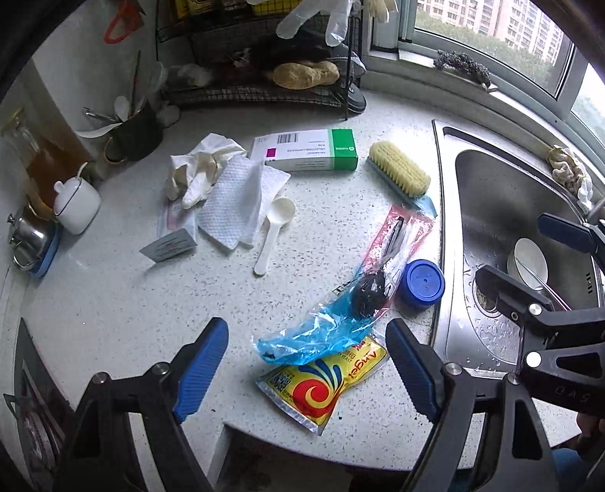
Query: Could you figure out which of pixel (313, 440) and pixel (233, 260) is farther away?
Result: Pixel (233, 260).
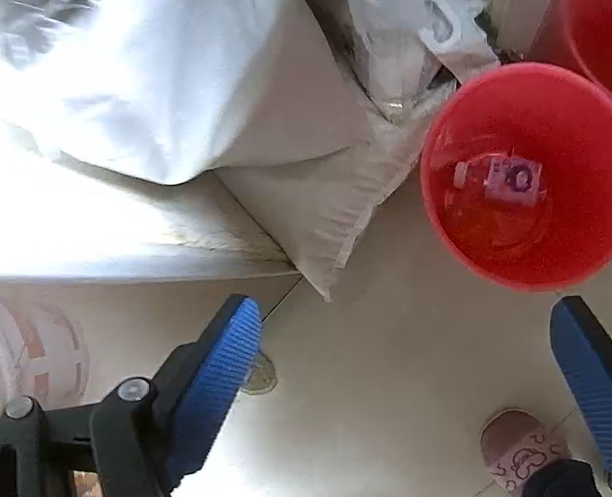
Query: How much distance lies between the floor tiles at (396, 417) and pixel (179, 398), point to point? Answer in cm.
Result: 60.3 centimeters.
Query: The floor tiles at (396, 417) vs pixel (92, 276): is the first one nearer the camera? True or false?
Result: False.
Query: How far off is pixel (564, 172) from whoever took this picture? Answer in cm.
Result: 47.5 centimeters.
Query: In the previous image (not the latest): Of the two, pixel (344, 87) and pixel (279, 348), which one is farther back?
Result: Pixel (344, 87).
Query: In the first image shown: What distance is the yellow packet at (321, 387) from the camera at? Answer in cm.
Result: 15.7 centimeters.
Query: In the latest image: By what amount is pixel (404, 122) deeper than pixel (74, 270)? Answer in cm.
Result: 29.7 centimeters.
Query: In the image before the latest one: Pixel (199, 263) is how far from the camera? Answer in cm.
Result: 22.8 centimeters.
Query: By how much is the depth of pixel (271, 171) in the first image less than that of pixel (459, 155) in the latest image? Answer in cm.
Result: 24.4 centimeters.
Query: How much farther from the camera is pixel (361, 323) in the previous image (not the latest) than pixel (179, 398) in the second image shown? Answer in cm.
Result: 9.0 centimeters.
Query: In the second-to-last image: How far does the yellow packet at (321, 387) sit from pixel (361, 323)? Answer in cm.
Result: 5.9 centimeters.
